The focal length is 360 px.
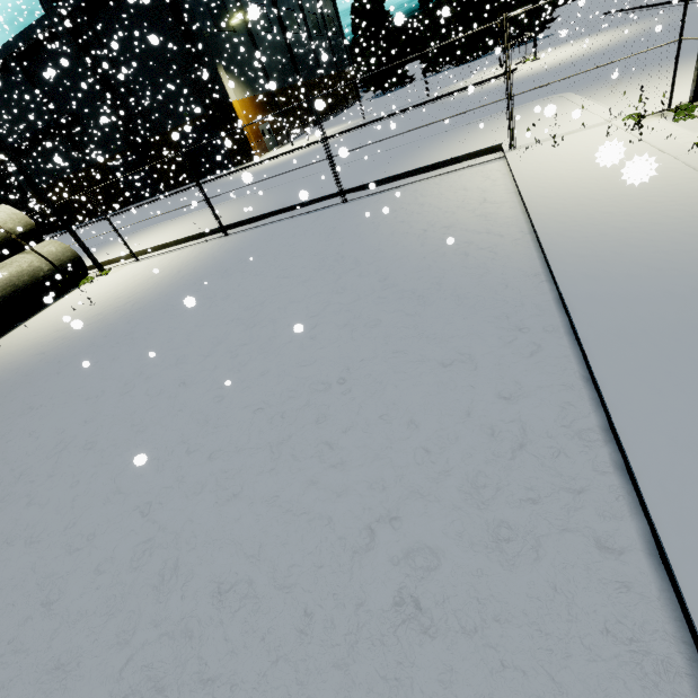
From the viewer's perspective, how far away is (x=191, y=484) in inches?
167

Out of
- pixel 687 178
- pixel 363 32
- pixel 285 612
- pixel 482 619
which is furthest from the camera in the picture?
pixel 363 32

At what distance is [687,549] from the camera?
2.20 m

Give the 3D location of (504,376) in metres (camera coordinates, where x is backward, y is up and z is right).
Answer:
(-3.97, -0.30, 1.72)

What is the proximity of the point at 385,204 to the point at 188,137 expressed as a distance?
3565cm

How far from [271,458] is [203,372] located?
2772 millimetres

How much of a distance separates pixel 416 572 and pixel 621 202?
6459 mm

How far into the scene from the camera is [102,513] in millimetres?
4345

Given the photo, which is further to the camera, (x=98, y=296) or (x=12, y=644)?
(x=98, y=296)

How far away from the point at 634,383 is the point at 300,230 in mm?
9900

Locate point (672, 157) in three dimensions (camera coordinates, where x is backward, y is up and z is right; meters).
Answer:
(-6.54, 3.48, 5.89)

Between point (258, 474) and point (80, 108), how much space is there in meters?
49.4

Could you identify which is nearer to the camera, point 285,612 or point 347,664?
point 347,664

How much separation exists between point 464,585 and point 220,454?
3.10m

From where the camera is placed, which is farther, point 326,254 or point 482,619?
point 326,254

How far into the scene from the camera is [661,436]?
2778 millimetres

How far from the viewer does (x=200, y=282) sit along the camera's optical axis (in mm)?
10444

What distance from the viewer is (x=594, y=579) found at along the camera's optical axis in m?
2.36

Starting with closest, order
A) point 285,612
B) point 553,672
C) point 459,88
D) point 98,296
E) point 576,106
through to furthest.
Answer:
1. point 553,672
2. point 285,612
3. point 576,106
4. point 98,296
5. point 459,88

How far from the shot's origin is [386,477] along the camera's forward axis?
11.4ft

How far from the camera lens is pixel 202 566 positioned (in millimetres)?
3356

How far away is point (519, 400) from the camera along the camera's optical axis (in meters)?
3.65

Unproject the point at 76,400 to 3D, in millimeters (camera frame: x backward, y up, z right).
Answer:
(-7021, -1010, -5277)
